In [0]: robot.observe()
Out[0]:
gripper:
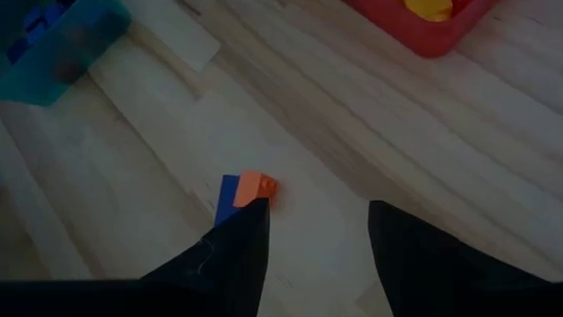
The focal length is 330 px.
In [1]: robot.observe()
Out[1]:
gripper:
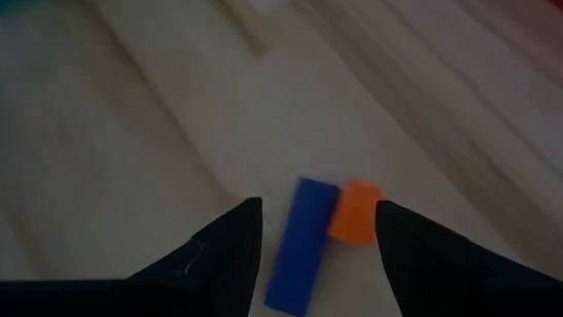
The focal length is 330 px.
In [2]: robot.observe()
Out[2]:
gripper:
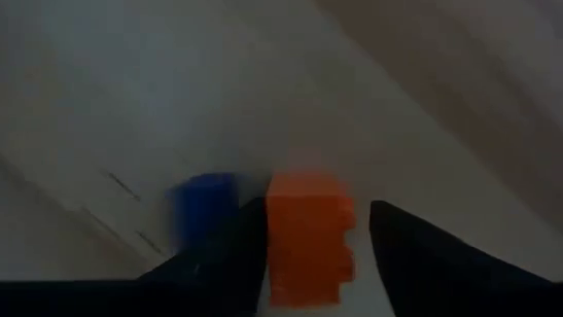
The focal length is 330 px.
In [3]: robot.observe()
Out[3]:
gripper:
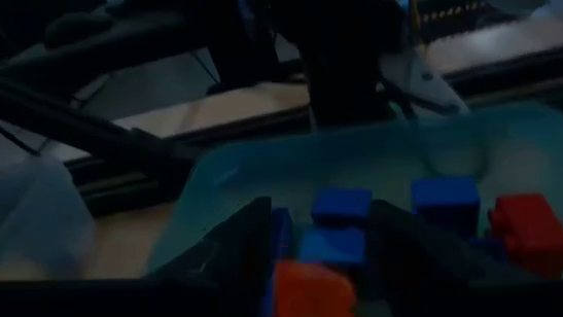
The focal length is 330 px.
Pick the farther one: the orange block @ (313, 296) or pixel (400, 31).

pixel (400, 31)

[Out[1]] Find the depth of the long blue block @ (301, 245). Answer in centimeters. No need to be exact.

19cm

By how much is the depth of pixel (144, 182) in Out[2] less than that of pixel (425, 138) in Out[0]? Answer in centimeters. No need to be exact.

15cm

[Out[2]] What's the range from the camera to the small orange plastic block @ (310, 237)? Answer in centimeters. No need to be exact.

8cm

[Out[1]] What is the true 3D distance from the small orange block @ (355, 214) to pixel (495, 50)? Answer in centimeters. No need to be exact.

14cm

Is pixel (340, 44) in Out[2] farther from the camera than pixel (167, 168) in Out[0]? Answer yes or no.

no

